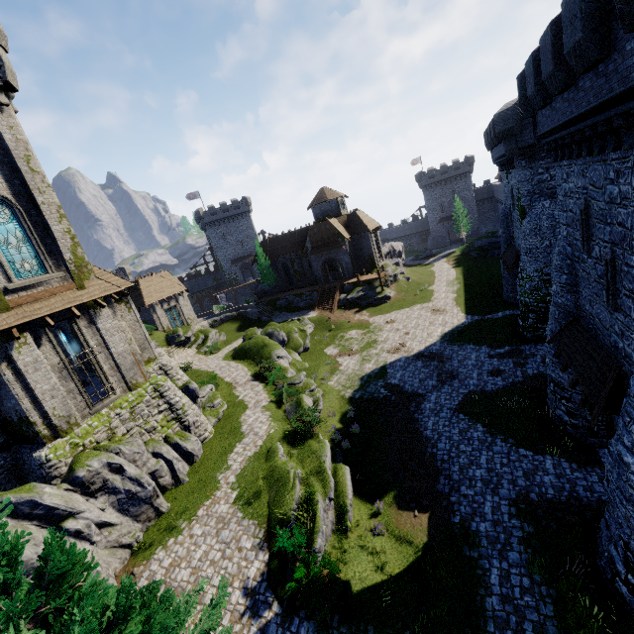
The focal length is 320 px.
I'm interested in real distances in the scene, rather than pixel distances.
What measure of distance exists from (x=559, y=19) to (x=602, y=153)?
3.95 m

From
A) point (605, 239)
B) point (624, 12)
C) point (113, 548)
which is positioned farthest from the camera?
point (113, 548)

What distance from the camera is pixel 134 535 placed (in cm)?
1459

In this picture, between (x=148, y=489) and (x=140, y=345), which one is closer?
(x=148, y=489)

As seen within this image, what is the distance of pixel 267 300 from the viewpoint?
51.6 m

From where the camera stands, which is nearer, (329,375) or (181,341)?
(329,375)

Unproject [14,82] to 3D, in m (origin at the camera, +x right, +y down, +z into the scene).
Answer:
(-14.87, -11.51, 15.58)

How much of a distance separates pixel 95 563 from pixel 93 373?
947 inches

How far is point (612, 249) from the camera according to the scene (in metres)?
9.91

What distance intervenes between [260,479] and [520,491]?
1213cm

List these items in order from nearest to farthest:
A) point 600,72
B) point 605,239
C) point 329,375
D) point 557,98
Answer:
point 600,72, point 605,239, point 557,98, point 329,375

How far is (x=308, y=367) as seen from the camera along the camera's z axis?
1235 inches

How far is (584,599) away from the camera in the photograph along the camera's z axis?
10.2 meters

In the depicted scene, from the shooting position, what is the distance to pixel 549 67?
970 cm

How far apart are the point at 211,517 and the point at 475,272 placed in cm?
4506

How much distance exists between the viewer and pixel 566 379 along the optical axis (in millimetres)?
15695

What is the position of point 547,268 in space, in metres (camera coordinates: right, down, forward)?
(17.14, -3.58, 23.59)

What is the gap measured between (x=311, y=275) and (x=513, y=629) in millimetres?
46729

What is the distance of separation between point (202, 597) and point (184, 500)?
16.8 ft

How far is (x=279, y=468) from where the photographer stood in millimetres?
16047

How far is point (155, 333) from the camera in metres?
39.8

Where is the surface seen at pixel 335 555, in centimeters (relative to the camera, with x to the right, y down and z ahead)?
(73, 950, 1264)
